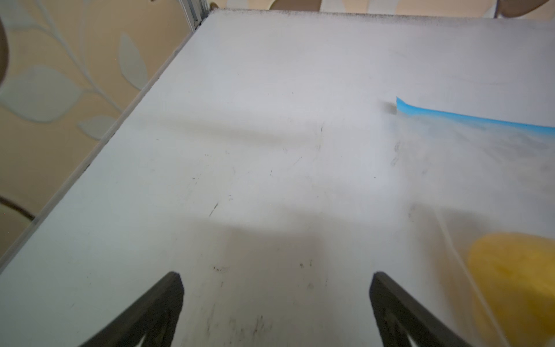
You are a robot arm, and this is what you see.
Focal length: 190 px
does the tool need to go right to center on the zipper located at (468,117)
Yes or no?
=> yes
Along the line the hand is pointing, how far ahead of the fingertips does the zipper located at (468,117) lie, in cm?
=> 13.3 centimeters
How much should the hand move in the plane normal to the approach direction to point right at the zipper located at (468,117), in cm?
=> 19.5 centimeters right, 4.8 centimeters up
